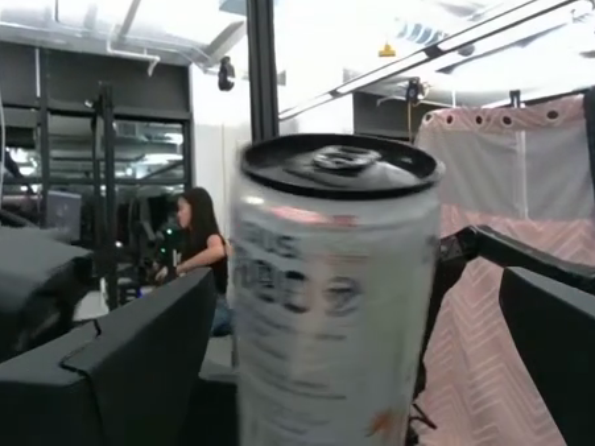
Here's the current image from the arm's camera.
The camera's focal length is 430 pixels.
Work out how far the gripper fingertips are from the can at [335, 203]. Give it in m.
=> Roughly 0.023 metres.
